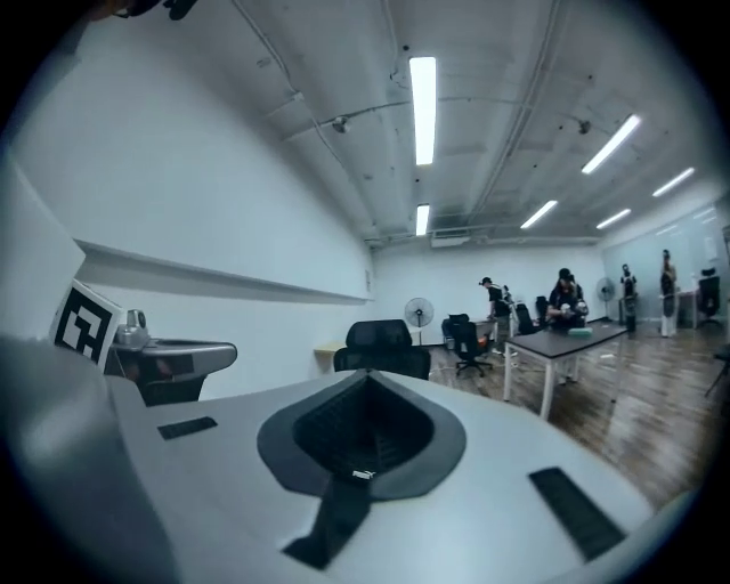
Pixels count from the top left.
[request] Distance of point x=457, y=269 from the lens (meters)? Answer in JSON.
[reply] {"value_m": 4.33}
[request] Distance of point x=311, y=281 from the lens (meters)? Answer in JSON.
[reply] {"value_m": 2.00}
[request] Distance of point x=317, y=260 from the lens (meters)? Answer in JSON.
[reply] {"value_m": 2.16}
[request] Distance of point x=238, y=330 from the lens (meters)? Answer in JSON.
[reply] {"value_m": 1.13}
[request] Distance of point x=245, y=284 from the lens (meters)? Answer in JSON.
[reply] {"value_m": 1.26}
